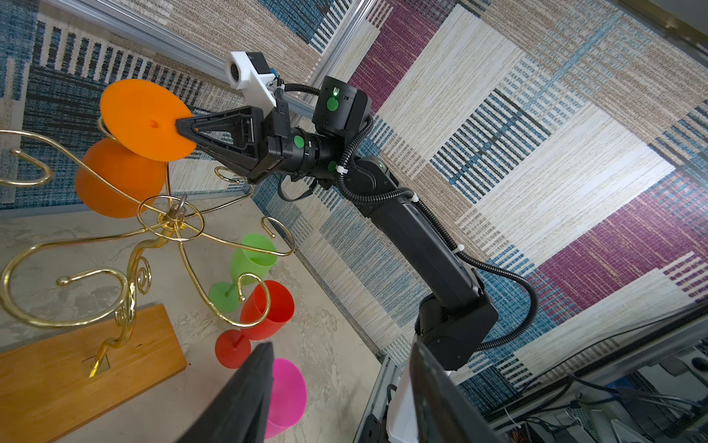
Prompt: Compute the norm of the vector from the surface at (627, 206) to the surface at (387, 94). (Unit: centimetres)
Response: 59.4 centimetres.

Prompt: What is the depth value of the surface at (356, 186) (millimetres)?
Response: 322 millimetres.

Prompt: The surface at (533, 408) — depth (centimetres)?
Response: 63.1 centimetres.

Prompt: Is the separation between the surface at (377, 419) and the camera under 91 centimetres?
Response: Yep.

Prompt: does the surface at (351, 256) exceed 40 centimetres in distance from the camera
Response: Yep.

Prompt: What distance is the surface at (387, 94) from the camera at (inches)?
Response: 27.9 inches.

